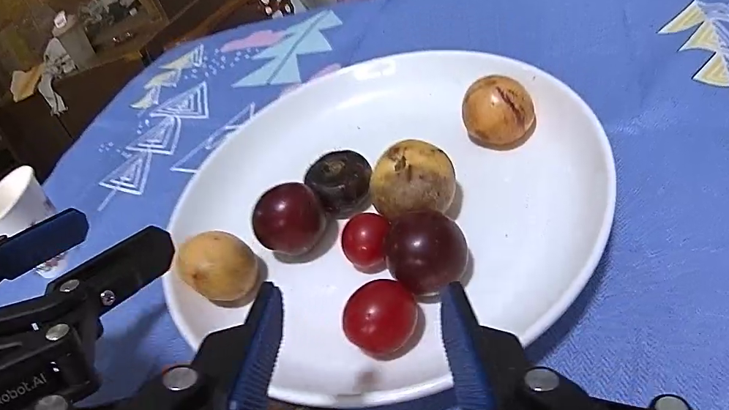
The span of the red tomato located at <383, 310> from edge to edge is 31 millimeters.
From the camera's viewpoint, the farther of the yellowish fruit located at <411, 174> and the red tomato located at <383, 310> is the yellowish fruit.
